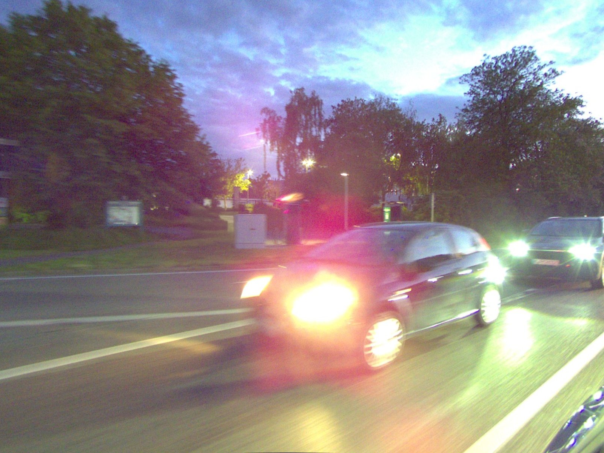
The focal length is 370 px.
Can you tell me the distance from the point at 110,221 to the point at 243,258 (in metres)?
11.6

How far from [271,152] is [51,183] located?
2212cm

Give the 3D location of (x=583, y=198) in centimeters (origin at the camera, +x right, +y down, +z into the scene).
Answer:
(3284, -318, 4486)

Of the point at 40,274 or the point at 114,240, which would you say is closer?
the point at 40,274

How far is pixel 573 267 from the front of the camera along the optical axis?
840 centimetres

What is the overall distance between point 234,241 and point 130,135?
30.4 ft

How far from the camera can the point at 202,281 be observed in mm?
9155

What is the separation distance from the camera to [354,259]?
428 cm

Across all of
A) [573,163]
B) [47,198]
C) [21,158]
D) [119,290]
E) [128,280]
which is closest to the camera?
[119,290]

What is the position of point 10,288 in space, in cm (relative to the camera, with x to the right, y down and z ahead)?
(-647, 132, 812)

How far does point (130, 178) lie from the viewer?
76.5 feet

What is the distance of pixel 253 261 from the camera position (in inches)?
507

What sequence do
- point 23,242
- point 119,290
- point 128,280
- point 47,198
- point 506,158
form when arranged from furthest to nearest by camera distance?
point 506,158 > point 47,198 > point 23,242 > point 128,280 > point 119,290

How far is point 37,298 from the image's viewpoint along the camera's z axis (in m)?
7.17

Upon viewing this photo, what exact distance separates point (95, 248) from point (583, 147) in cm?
4373

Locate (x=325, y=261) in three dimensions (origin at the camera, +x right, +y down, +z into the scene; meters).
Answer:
(0.27, 0.39, 4.44)

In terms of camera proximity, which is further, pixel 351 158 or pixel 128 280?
pixel 351 158

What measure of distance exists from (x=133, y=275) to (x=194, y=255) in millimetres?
4285

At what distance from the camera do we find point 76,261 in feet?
39.3

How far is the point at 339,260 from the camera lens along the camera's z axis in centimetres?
433

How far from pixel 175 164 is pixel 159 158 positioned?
3463 millimetres

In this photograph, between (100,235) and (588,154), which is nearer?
(100,235)

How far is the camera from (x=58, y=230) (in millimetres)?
20138
